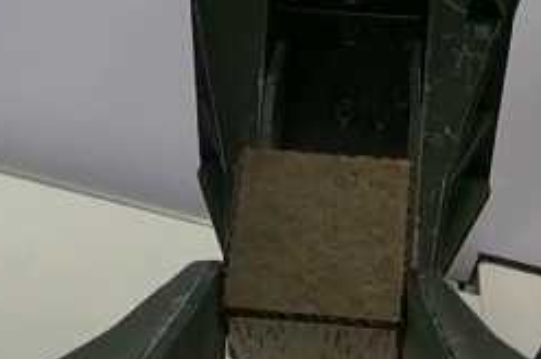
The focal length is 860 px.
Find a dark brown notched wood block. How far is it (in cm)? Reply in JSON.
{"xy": [318, 244], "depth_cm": 13.4}
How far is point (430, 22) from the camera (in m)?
0.19
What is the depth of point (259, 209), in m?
0.14
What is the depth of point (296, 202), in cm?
13.8
